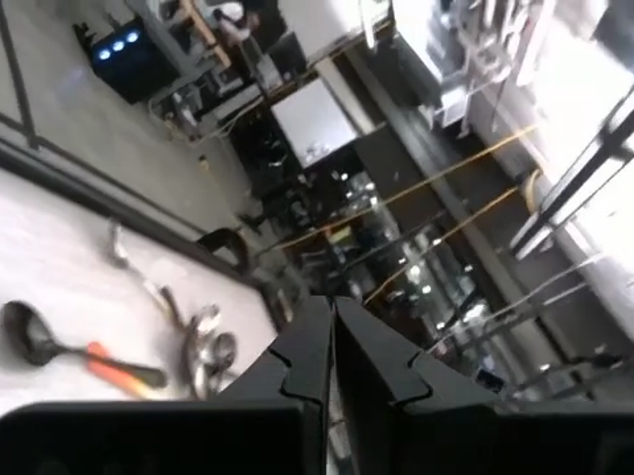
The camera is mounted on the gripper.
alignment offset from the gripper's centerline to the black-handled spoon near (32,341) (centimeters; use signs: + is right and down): (-16.6, 8.8)
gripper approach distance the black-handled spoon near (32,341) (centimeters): 12.2
